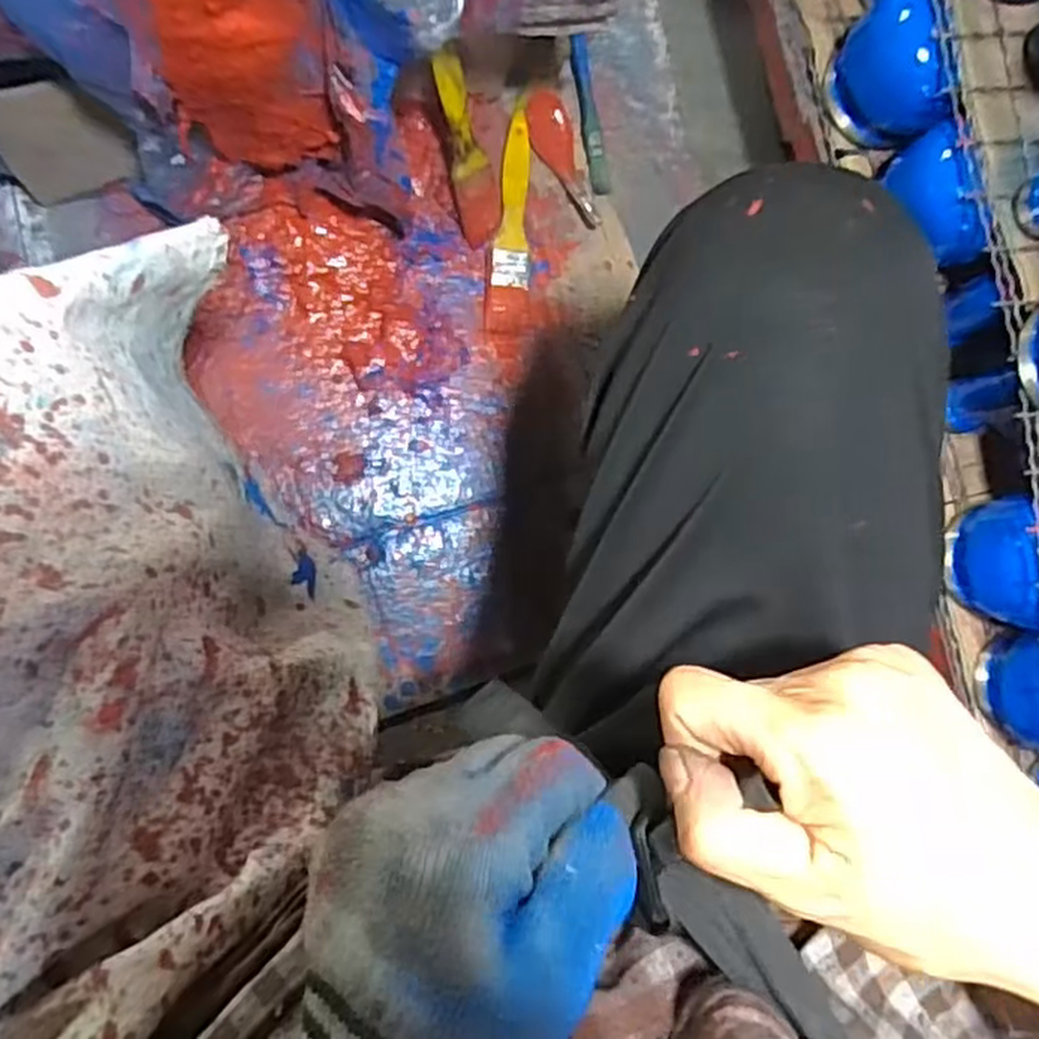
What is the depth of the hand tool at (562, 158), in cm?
69.8
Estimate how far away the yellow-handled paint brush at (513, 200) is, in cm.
69.0
